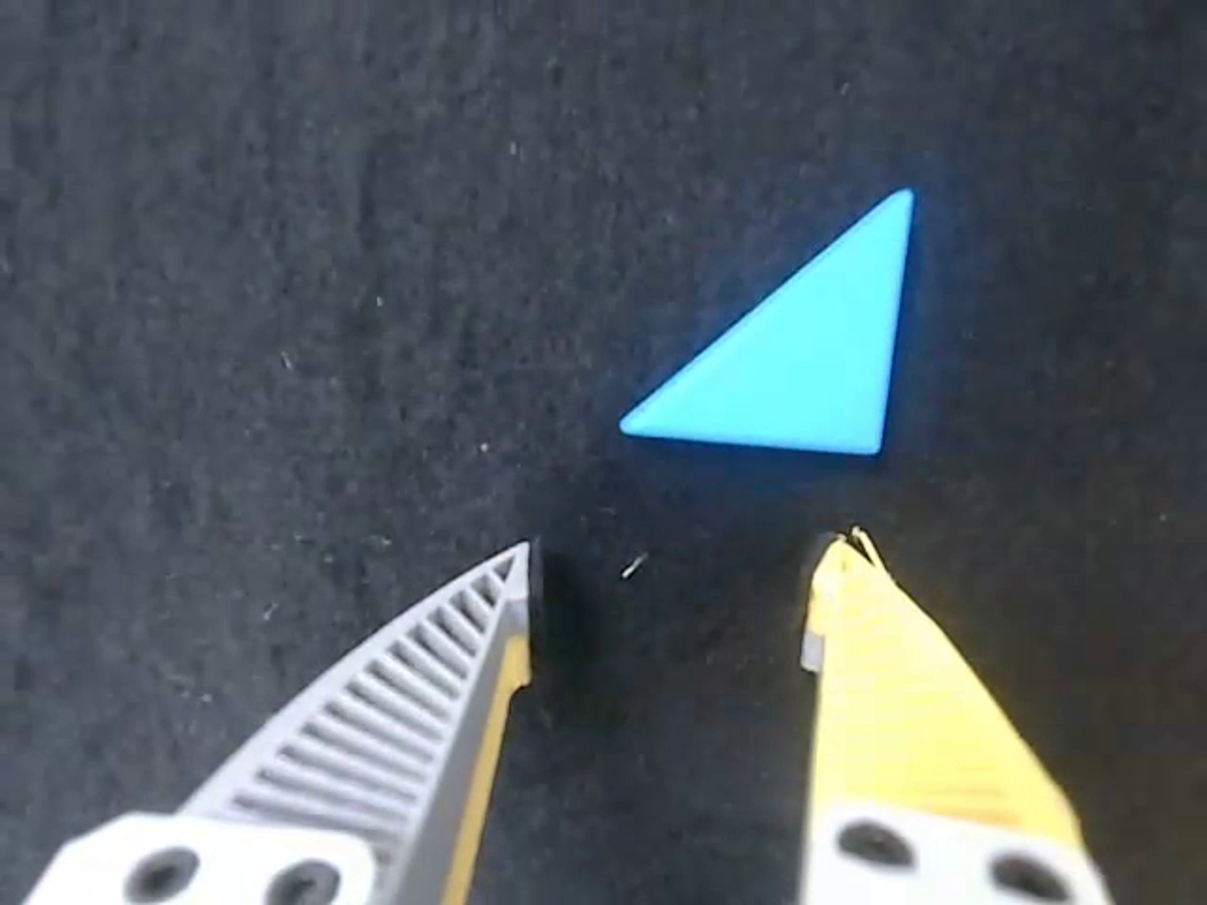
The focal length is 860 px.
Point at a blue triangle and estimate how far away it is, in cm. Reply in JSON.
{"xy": [802, 361], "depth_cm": 13.2}
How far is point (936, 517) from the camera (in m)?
0.136
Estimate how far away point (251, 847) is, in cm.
7.2
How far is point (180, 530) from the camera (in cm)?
13.9
